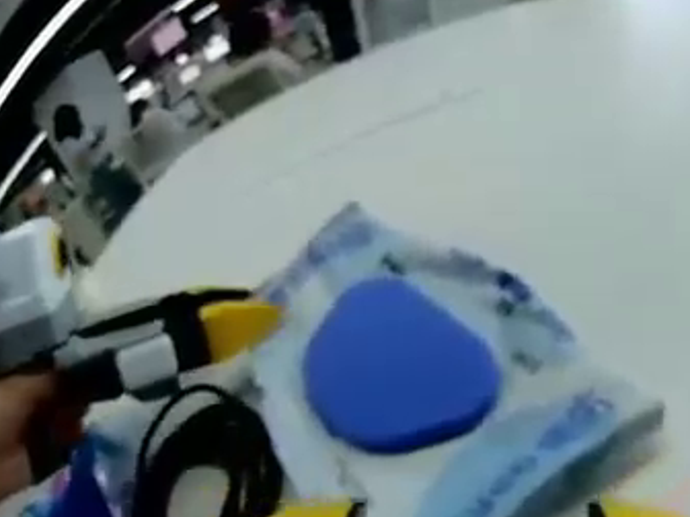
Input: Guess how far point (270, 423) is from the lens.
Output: Approx. 18.2 centimetres.
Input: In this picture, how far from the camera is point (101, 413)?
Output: Approx. 32.6 centimetres.
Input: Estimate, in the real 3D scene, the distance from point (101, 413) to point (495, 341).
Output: Approx. 34.0 centimetres.
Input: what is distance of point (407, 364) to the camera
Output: Approx. 17.5 centimetres.
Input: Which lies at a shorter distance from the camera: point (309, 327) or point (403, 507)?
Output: Point (403, 507).
